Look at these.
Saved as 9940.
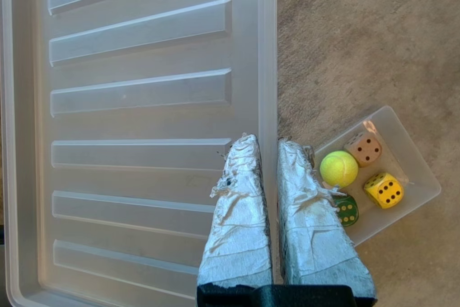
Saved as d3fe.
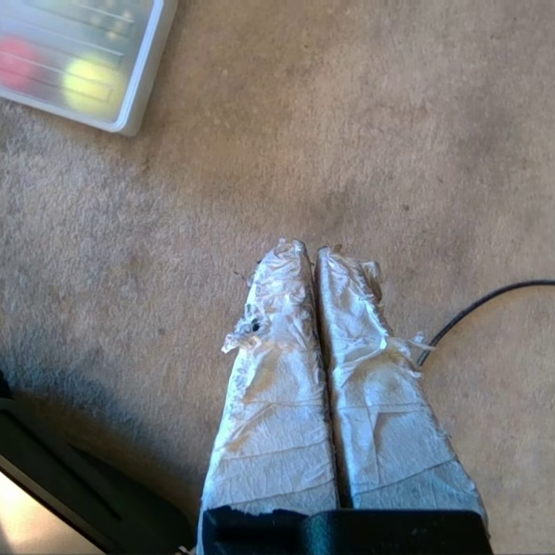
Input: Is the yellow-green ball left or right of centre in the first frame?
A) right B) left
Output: A)
